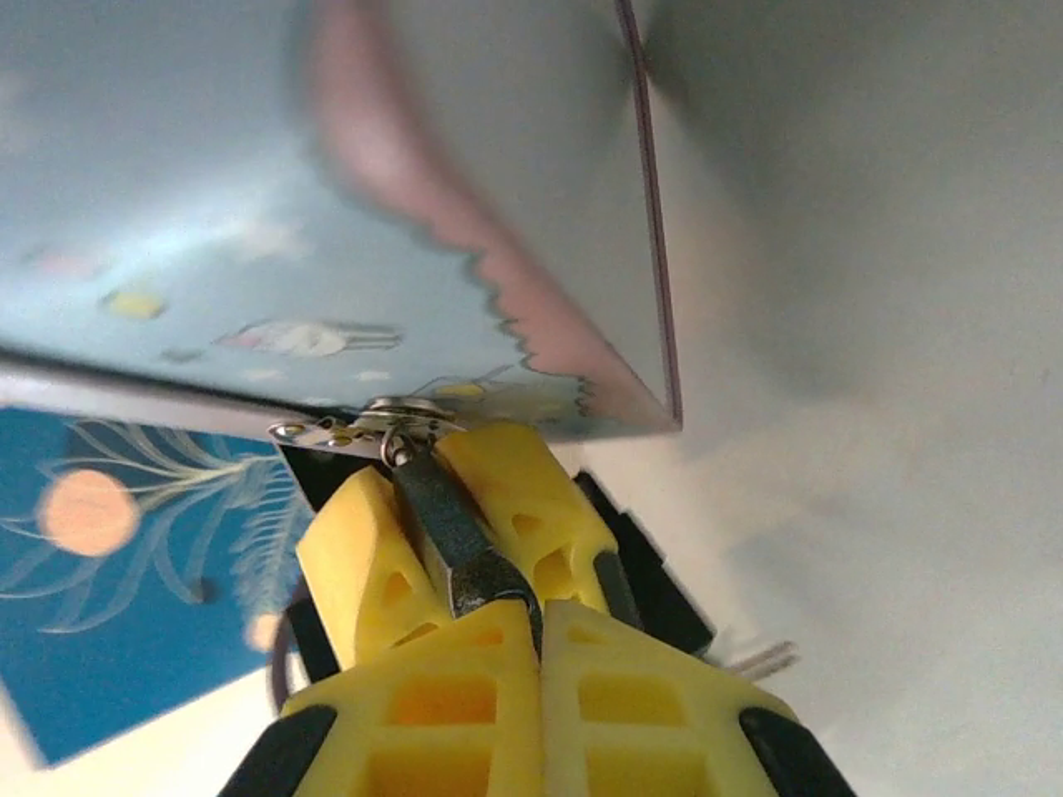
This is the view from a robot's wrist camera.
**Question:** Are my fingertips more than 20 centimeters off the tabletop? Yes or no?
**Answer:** No.

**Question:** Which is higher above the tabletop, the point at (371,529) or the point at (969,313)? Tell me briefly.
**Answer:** It's the point at (371,529).

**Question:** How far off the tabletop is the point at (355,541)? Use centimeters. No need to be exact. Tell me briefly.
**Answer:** Its height is 12 centimeters.

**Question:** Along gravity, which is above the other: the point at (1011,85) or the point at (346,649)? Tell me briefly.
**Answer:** It's the point at (346,649).

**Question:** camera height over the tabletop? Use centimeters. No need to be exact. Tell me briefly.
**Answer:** The camera is at 9 centimeters.

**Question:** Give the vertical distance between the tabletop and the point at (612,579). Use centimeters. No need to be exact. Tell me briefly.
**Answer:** It's 8 centimeters up.

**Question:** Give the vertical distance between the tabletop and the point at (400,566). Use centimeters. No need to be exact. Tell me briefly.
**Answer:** Its height is 12 centimeters.

